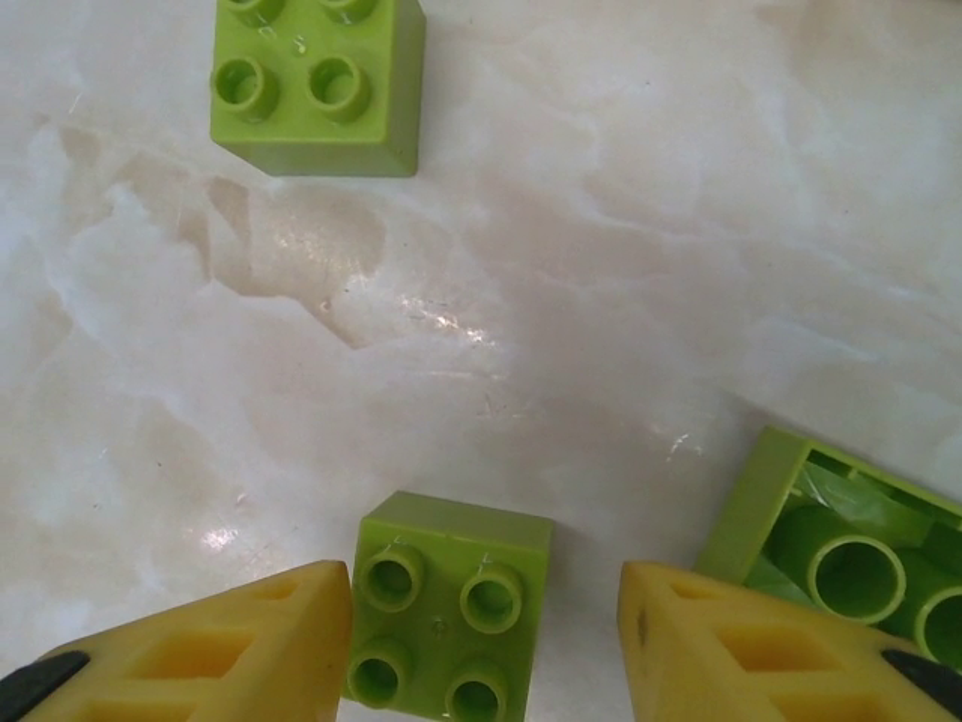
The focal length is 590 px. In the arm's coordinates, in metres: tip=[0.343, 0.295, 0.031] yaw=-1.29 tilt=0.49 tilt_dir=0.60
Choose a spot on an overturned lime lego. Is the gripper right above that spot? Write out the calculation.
Overturned lime lego: pixel (850, 549)
Spot straight below the gripper: (485, 590)
Gap right in the image ≈ 0.058 m
Gap up in the image ≈ 0.005 m
Image right, in the arm's axes = (cos(yaw), sin(yaw)) = (cos(-1.29), sin(-1.29)) = (0.277, -0.961)
Image up, in the arm's axes = (-sin(yaw), cos(yaw)) = (0.961, 0.277)
Move = gap right × image right + gap up × image up = 0.058 × (0.277, -0.961) + 0.005 × (0.961, 0.277) = (0.021, -0.054) m
Goal = tip + move = (0.343, 0.295) + (0.021, -0.054) = (0.364, 0.241) m
Distance to move = √(0.021² + (-0.054)²) = 0.058 m
Lined up (within 0.02 m)? 0.058 ≥ 0.02, so no
